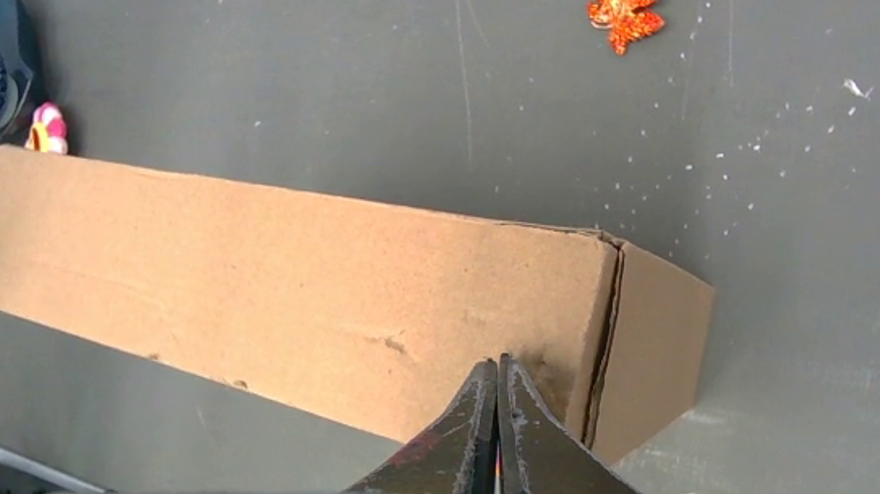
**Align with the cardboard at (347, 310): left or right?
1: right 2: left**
2

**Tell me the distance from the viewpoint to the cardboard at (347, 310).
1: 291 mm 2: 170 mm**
2

